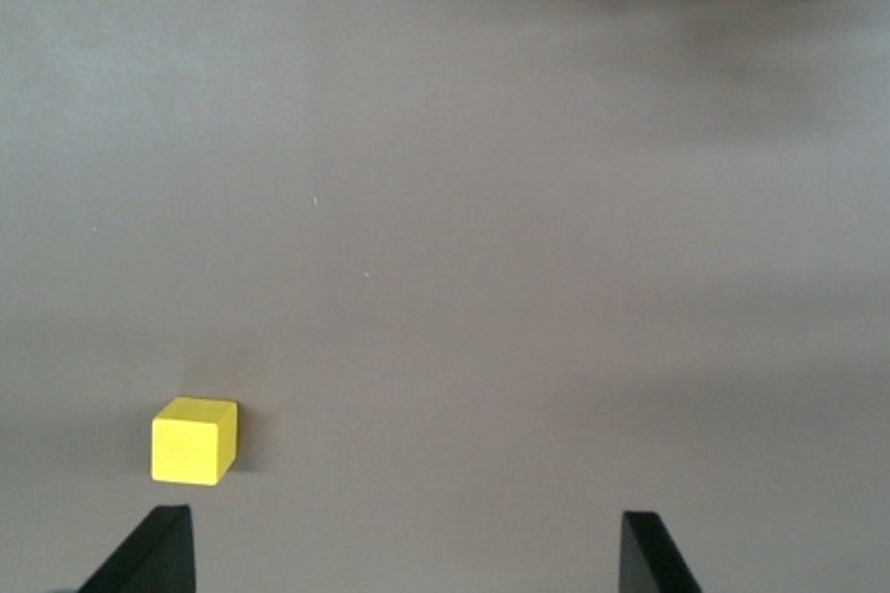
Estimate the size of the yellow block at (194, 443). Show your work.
True span ≈ 6.6 cm
Edge pixels: (194, 398), (194, 482)
Apparent span = 482 − 398 = 84 px
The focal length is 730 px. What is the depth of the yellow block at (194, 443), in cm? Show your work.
Distance from the camera = focal length × true span / apparent span = 730 × 6.6 / 84 = 57.4 cm
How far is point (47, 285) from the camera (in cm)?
56.6
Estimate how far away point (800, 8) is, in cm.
53.0
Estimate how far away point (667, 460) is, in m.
0.587
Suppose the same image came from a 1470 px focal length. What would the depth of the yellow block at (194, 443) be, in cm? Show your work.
Distance from the camera = focal length × true span / apparent span = 1470 × 6.6 / 84 = 115.5 cm
